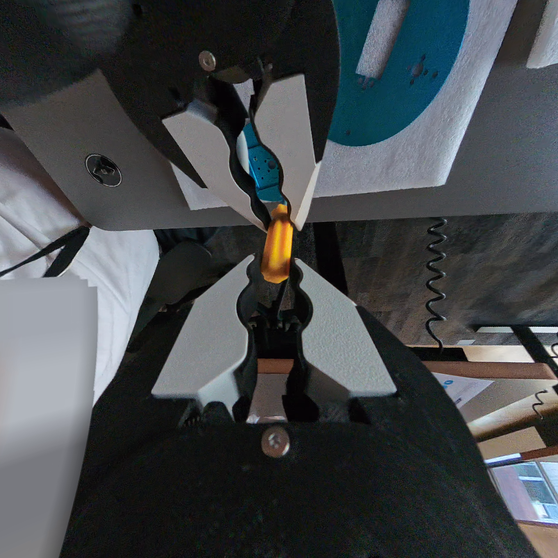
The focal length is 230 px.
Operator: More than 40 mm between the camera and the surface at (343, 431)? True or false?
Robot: True
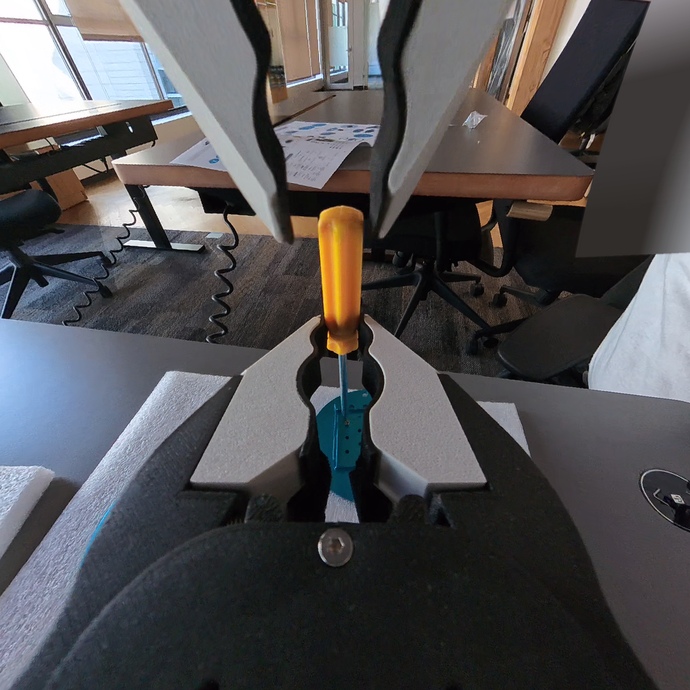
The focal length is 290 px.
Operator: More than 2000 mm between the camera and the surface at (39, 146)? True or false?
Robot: False
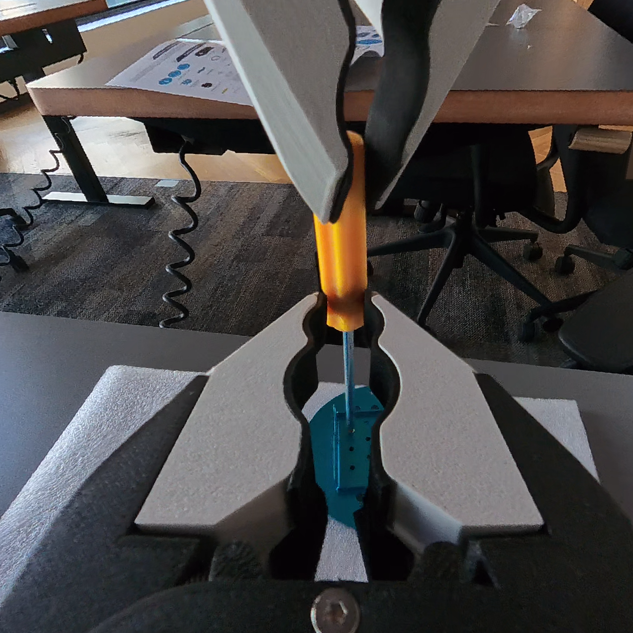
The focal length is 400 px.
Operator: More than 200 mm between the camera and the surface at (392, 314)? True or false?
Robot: False
